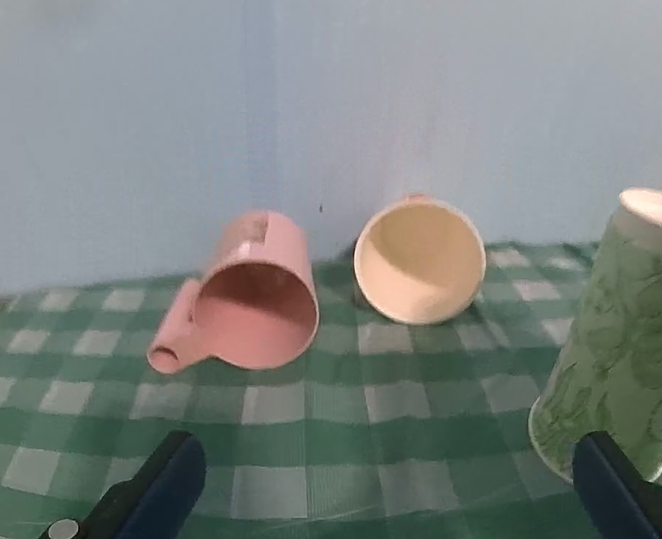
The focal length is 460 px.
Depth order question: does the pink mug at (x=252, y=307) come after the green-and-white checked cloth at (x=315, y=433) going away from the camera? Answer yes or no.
Yes
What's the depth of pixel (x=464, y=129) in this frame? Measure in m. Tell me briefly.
Along the camera's viewing axis, pixel (x=464, y=129) is 0.372 m out.
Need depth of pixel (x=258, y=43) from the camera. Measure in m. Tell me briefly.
From the lens, pixel (x=258, y=43) is about 0.317 m away.
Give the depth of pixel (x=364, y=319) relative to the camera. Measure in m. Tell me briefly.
Seen from the camera, pixel (x=364, y=319) lies at a depth of 0.319 m.
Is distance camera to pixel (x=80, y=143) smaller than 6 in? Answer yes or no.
No
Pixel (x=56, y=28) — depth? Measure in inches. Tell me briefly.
The range from the camera to pixel (x=56, y=28) is 11.0 in.
